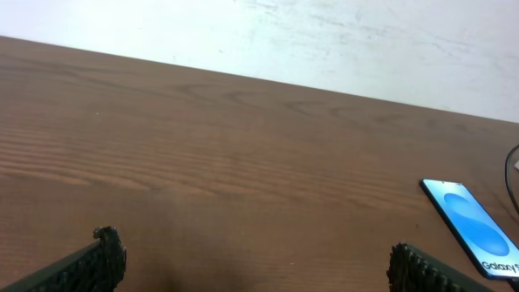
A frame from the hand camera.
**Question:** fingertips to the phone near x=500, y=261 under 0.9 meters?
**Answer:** Yes

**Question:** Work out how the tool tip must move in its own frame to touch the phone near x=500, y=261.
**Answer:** 0.285 meters to the right; 0.181 meters down; 0.171 meters forward

